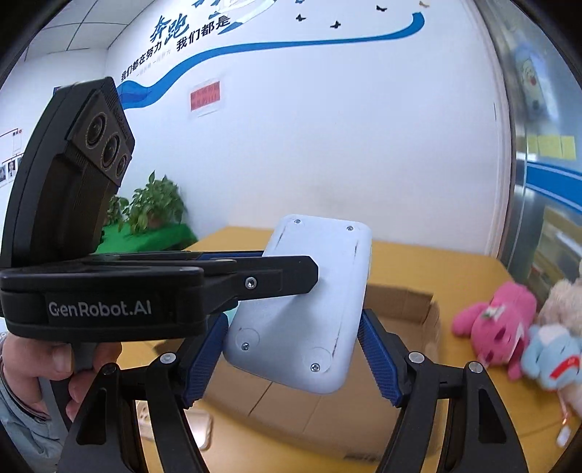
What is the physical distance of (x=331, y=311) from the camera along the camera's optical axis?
4.01 inches

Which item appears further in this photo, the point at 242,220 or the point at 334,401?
the point at 242,220

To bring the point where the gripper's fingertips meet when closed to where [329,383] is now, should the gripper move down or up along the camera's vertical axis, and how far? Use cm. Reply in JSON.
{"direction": "down", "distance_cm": 2.2}

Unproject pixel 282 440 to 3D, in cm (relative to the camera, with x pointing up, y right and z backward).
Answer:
(-27.4, -1.2, -24.0)

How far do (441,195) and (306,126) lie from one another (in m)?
0.61

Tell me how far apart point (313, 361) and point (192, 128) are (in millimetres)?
1320

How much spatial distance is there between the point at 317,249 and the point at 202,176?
120.9 centimetres

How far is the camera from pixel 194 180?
3.840 feet

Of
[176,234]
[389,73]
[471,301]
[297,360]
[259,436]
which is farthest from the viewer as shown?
[176,234]

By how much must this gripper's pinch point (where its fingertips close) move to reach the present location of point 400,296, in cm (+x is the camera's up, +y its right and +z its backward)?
(-5.9, 23.7, -30.8)

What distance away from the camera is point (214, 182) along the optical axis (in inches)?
44.02

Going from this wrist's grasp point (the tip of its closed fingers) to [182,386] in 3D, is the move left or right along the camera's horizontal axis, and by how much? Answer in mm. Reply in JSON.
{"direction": "left", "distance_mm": 37}

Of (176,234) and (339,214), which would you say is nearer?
(339,214)

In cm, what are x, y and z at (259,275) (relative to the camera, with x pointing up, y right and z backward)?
(-0.9, -1.2, -8.4)

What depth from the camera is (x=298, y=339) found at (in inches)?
3.86

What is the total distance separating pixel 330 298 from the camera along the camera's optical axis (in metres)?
0.11

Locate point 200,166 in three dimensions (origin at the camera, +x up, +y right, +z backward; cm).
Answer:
(48.2, -50.4, -111.2)

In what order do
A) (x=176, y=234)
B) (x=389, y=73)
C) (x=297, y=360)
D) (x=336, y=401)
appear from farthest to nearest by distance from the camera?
1. (x=176, y=234)
2. (x=389, y=73)
3. (x=336, y=401)
4. (x=297, y=360)

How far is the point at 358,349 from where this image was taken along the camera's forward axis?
1.285 feet

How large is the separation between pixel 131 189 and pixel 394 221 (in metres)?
1.95

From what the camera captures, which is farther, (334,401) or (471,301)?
(471,301)

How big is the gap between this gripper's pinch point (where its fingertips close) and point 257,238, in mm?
884

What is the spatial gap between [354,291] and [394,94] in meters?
0.88

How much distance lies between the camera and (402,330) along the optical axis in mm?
418

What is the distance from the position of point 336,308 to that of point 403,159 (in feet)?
2.74

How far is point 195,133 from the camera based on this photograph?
103.5 centimetres

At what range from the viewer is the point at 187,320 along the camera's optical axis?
50 millimetres
